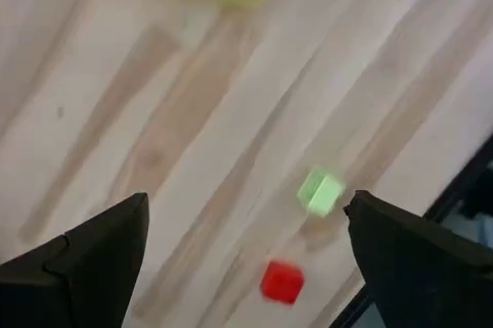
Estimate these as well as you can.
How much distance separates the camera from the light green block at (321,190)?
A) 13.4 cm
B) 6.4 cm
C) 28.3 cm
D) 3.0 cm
C) 28.3 cm
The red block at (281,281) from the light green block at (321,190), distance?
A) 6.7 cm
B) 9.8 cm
B) 9.8 cm
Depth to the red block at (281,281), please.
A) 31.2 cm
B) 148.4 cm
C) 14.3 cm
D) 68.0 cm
A) 31.2 cm
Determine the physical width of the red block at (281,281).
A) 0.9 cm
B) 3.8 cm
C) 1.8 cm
B) 3.8 cm
